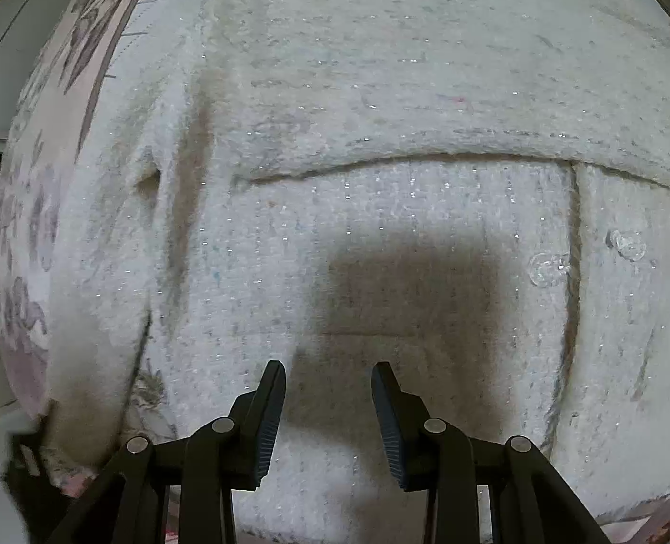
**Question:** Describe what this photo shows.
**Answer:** A pale, off-white knitted garment with clear buttons lies folded over a pinkish fabric with a floral pattern. Two black gripper fingers reach in from the bottom, and a soft shadow falls across the middle of the garment.

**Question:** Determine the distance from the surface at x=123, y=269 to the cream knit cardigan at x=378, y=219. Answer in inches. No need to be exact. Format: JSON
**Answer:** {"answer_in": 6}

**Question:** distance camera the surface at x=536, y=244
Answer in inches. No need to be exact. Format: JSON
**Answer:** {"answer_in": 4}

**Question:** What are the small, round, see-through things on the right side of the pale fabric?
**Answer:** Clear buttons

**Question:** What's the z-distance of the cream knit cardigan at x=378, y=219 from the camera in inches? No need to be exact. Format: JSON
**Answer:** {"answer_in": 5}

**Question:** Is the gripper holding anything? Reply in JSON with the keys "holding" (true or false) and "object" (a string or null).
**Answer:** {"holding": false, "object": null}

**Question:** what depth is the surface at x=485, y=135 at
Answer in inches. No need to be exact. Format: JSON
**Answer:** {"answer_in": 4}

